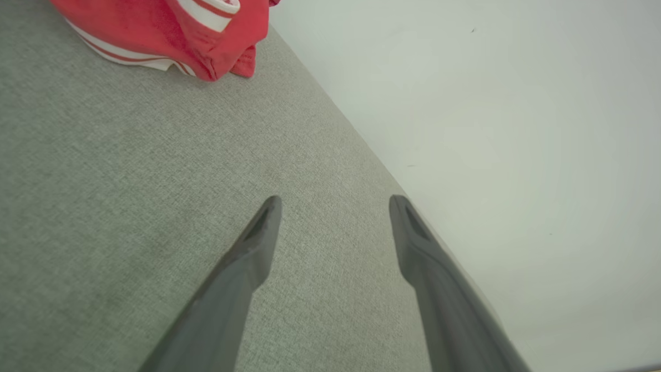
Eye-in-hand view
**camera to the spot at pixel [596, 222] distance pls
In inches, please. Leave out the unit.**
25.2

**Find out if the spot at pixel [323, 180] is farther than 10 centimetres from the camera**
Yes

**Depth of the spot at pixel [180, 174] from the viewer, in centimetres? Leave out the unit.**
16.8

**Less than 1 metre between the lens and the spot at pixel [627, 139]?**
Yes

